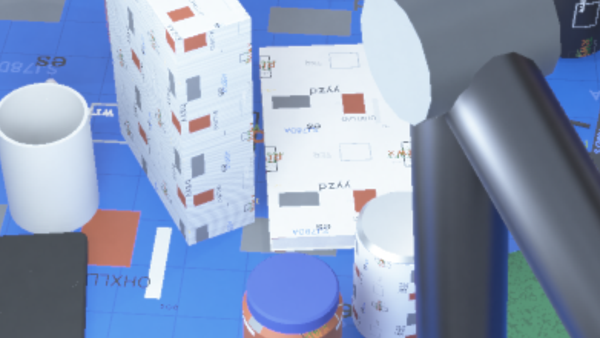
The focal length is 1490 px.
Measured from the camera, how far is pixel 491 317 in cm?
81.7

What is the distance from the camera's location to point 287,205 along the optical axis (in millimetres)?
1258

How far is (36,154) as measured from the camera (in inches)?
46.75

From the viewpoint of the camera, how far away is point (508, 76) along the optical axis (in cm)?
70.4

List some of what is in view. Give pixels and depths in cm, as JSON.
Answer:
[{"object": "mug", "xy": [49, 171], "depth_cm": 120.2}, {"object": "box", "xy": [181, 72], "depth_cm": 111.3}]

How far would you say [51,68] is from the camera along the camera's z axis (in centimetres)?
140.4

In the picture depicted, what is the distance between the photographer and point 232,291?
1213 millimetres

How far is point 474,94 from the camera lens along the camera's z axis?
705 mm

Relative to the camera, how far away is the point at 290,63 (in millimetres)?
1385

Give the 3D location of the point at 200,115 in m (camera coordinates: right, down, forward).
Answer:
(-0.077, -0.041, 1.152)
